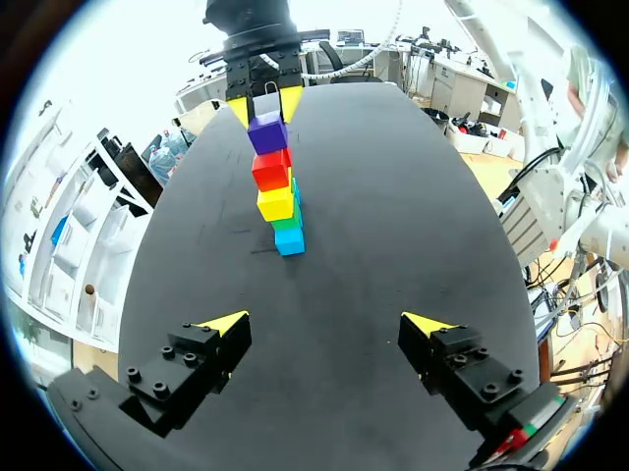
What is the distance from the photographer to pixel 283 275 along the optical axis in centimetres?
25.0

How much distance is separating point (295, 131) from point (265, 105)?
27.0 centimetres

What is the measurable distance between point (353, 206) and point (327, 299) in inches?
5.44

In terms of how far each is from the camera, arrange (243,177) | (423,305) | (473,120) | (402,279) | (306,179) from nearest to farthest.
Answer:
(423,305)
(402,279)
(306,179)
(243,177)
(473,120)

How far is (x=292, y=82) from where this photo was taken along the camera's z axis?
15.0 cm

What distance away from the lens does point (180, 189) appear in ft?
1.233

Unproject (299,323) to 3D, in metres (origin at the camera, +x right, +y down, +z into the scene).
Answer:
(-0.027, 0.093, 0.217)

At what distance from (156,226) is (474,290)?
22.06 inches

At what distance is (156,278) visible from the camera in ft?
0.867

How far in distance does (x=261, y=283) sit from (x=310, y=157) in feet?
0.804

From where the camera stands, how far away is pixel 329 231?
0.905 feet

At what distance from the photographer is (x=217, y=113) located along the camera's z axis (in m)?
0.622

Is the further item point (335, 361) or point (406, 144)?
point (406, 144)

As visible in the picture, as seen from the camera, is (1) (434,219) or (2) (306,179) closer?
(1) (434,219)

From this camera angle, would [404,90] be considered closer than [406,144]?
No

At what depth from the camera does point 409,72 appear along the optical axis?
1.715 metres

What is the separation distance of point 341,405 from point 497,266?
0.271m

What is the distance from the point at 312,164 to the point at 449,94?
1915 mm

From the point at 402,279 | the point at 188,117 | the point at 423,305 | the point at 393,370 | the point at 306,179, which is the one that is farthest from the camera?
the point at 188,117

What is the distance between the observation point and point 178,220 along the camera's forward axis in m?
0.326

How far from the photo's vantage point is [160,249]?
29.5cm

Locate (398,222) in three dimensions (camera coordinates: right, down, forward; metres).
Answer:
(0.103, -0.024, 0.272)

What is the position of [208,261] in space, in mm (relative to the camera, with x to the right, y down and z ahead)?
(-169, 32, 271)
